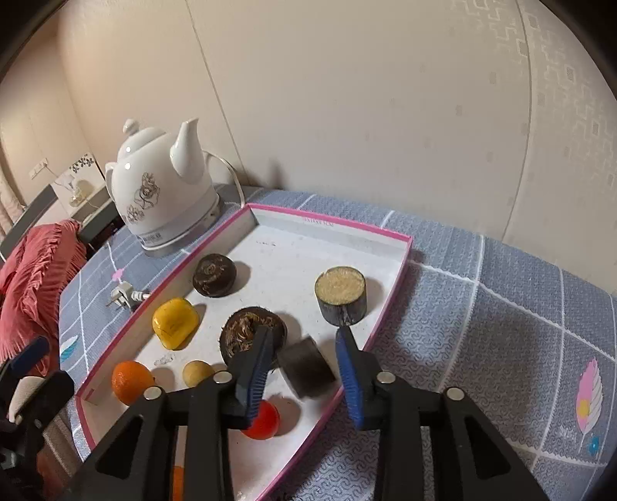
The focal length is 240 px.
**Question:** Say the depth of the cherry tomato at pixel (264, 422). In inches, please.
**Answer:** About 4.4 in from the camera.

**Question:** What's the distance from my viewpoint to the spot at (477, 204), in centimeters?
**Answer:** About 18.6 cm.

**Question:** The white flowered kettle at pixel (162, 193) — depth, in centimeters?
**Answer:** It's 24.7 cm away.

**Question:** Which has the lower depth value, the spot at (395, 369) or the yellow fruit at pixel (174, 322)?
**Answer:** The spot at (395, 369) is in front.

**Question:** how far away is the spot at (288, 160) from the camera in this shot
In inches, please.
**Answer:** Estimated at 12.1 in.

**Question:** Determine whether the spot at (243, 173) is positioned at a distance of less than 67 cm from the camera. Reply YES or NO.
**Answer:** YES

